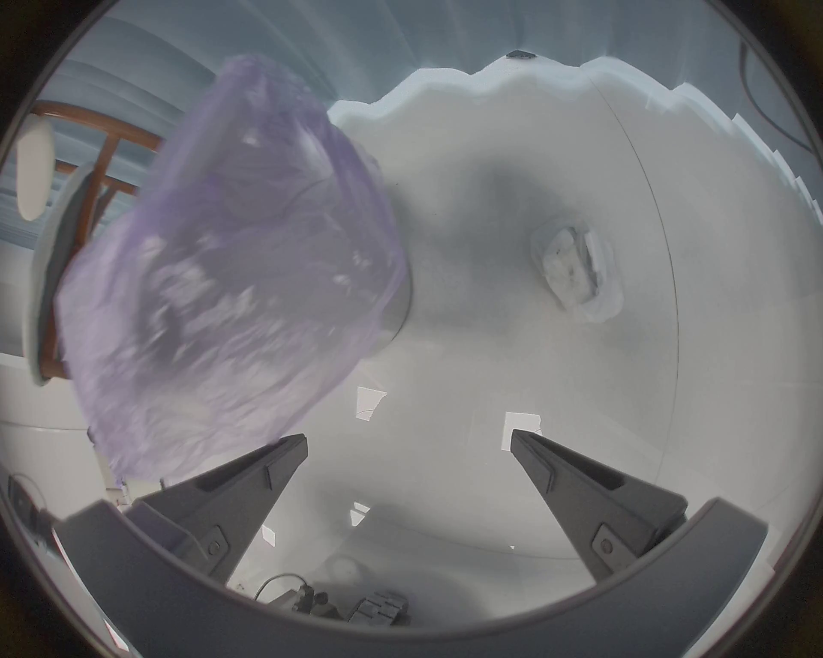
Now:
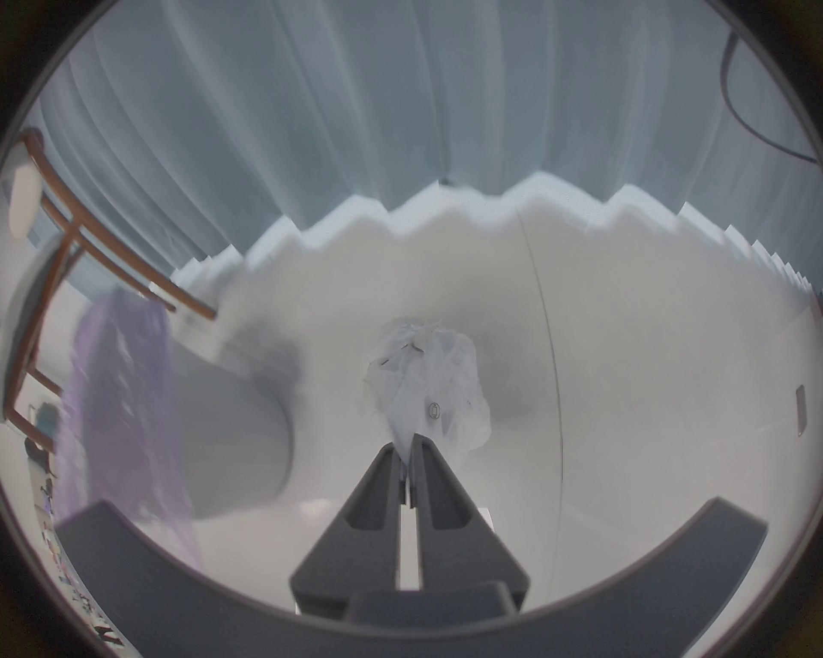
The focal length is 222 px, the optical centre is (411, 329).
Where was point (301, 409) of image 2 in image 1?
[415, 247]
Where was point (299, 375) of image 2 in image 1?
[405, 217]
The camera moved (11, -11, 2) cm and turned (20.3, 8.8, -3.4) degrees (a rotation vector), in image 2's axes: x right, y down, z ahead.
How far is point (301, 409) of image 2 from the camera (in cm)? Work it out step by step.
Match in image 1: (415, 247)
Lens distortion: too large to triangulate
Depth by eye ≈ 26.5 cm
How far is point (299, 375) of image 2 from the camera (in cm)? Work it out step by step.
Match in image 1: (405, 217)
Lens distortion: too large to triangulate
Depth by eye ≈ 28.9 cm
